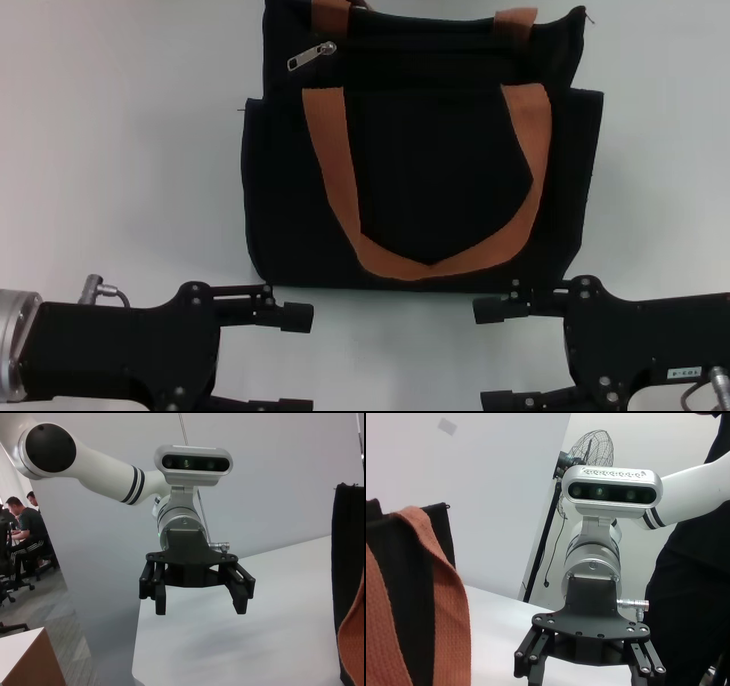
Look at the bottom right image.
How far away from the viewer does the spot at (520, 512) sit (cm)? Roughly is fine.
roughly 83 cm

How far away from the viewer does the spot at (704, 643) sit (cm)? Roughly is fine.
roughly 86 cm

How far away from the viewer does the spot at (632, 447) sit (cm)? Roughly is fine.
roughly 255 cm

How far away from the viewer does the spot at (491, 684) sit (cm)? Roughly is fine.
roughly 52 cm

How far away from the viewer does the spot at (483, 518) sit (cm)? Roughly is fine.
roughly 83 cm

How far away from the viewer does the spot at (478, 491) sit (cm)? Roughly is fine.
roughly 82 cm

